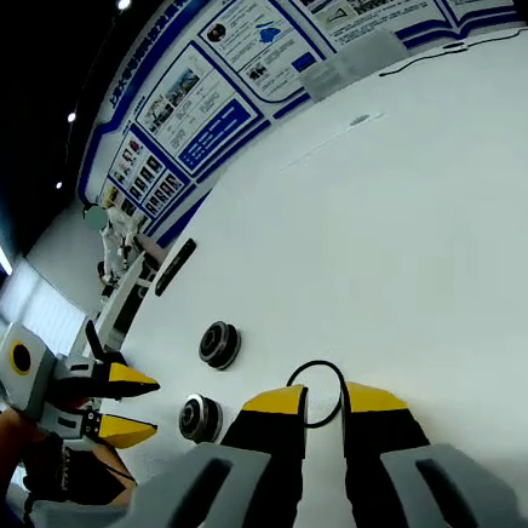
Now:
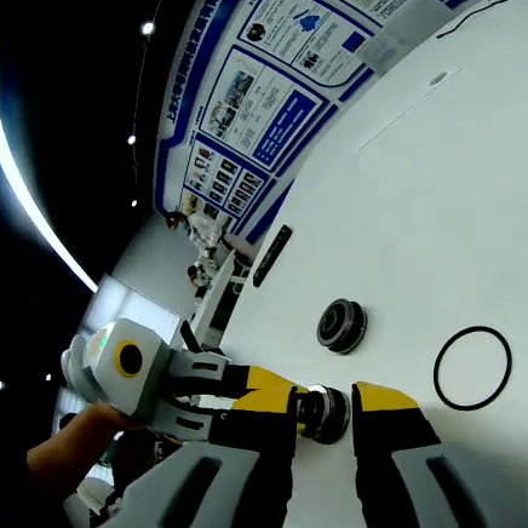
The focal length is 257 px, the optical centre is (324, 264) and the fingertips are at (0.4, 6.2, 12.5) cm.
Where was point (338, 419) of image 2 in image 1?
[211, 426]
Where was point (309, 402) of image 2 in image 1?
[188, 409]
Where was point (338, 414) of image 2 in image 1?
[211, 421]
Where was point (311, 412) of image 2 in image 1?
[189, 417]
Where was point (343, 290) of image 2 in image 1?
[229, 312]
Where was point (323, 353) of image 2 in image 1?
[203, 367]
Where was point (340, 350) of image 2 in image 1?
[217, 366]
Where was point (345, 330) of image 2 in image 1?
[220, 349]
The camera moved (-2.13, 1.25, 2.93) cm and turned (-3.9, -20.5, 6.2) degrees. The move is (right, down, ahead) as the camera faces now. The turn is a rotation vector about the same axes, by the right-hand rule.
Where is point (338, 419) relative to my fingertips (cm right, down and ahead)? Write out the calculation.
In image 1: (211, 426)
Lens distortion: too large to triangulate
Depth by eye ≈ 14.5 cm
Right of the camera ≈ 0.9 cm
Down from the camera ≈ 10.1 cm
From the fingertips = (right, down, depth) - fingertips = (0.9, 10.1, 14.5) - (0.4, 6.2, 12.5) = (0.5, 3.9, 2.0) cm
If I closed now, would that point be between the fingertips? no
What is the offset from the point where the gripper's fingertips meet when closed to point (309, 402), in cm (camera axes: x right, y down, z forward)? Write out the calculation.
In image 1: (188, 409)
Lens distortion: too large to triangulate
Depth by eye ≈ 15.9 cm
Right of the camera ≈ -1.1 cm
Down from the camera ≈ 9.6 cm
From the fingertips = (right, down, depth) - fingertips = (-1.1, 9.6, 15.9) - (0.4, 6.2, 12.5) = (-1.5, 3.4, 3.4) cm
If I closed now, would that point be between the fingertips? no
